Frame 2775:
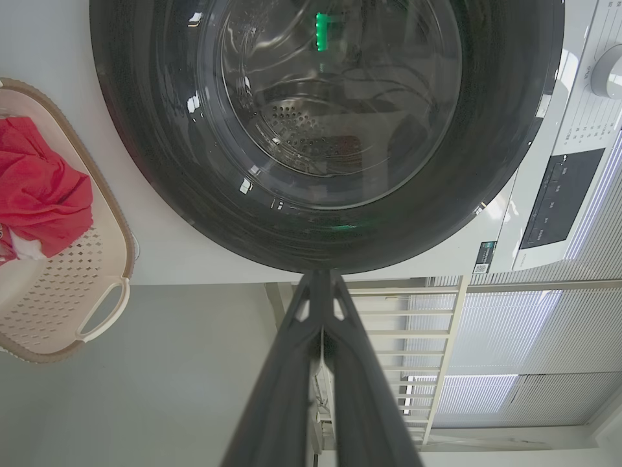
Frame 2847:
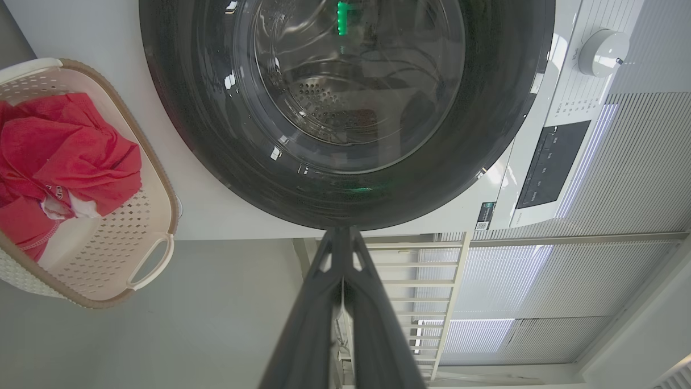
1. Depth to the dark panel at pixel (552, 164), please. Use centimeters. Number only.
41.9
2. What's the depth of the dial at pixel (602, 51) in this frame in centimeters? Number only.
31.7
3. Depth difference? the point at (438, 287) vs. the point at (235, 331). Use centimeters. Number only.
99.0
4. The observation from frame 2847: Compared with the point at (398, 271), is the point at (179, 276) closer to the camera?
Yes
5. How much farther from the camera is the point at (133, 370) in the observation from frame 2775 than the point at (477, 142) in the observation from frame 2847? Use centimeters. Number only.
28.7
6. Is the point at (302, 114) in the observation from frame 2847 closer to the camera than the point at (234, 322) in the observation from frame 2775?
Yes
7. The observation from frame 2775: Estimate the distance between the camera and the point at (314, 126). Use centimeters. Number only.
41.7
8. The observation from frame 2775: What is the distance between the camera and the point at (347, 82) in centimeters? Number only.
38.4
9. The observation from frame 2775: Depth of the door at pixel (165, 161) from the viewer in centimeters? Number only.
38.4
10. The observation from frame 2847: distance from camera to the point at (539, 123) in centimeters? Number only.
37.8
